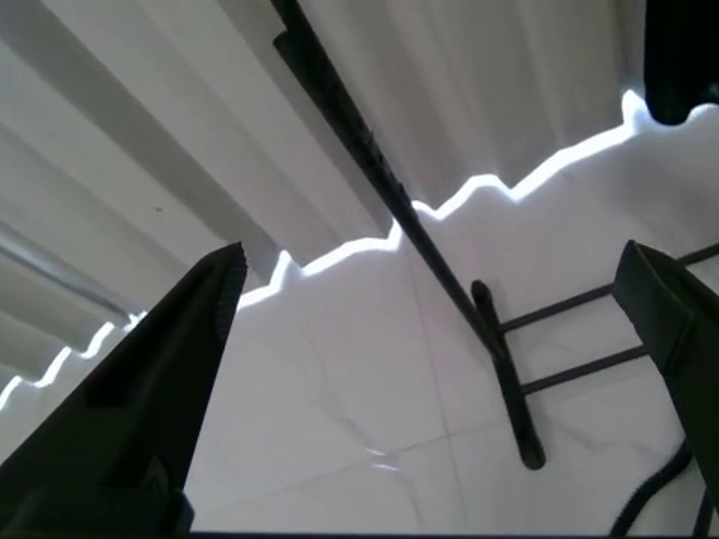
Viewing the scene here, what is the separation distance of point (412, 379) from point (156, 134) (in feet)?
2.34

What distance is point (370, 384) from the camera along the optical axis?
105.0 centimetres

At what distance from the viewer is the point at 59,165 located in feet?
3.22

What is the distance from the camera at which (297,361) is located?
46.02 inches

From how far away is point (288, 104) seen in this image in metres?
0.97

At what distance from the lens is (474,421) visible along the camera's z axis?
35.77 inches

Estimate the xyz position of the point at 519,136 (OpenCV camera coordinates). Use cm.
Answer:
(34.7, -29.0, 104.5)

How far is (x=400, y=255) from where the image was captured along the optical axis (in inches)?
47.38

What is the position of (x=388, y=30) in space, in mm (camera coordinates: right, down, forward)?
(54, -445, 904)

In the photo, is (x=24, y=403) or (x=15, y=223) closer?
(x=15, y=223)

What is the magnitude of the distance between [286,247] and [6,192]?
1.920 ft

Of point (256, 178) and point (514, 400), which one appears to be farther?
point (256, 178)

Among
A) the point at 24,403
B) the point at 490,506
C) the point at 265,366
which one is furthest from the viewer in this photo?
the point at 24,403

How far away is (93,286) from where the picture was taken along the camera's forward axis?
1311 mm

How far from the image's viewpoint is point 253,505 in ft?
3.33

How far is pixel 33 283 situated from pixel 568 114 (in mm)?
1423

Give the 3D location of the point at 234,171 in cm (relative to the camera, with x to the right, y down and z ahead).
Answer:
(-26.9, -21.1, 106.9)

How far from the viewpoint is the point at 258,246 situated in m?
1.25

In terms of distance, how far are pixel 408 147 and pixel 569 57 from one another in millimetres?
373

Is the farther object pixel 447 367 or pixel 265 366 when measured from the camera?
pixel 265 366

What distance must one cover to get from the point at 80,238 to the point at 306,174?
1.755ft

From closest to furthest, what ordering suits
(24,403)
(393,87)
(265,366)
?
(393,87)
(265,366)
(24,403)

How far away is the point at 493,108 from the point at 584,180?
277 millimetres
